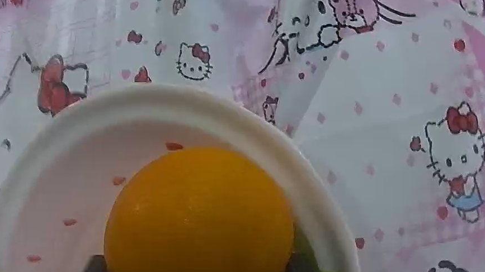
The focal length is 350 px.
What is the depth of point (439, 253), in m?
0.09
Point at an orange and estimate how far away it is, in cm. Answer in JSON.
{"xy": [198, 242], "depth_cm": 9.8}
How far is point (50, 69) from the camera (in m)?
0.20
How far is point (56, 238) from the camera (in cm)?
18.3
